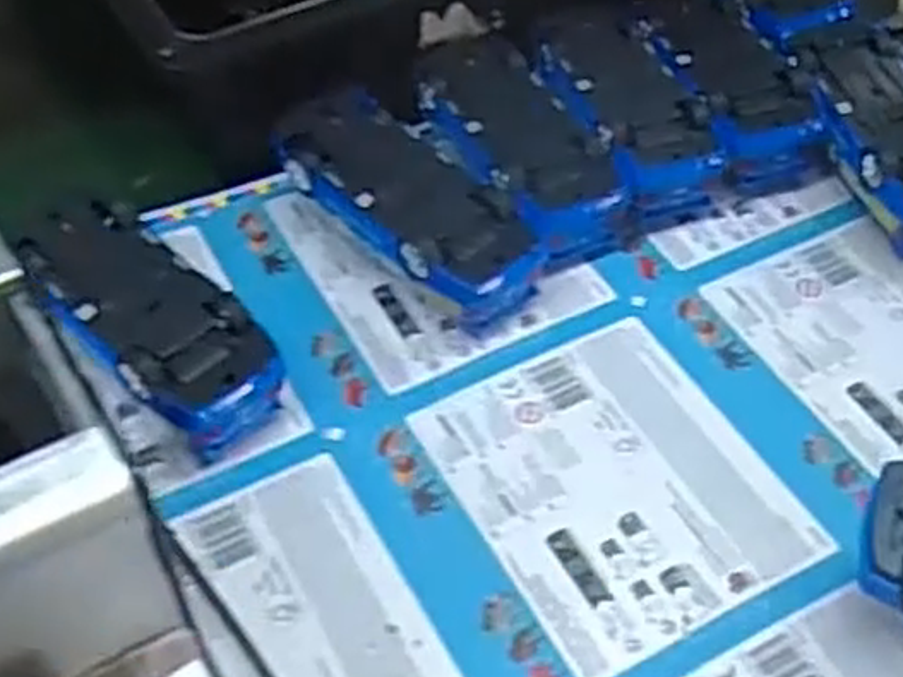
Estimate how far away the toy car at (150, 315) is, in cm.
47.6
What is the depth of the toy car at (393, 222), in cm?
52.2
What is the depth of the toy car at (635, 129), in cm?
57.4
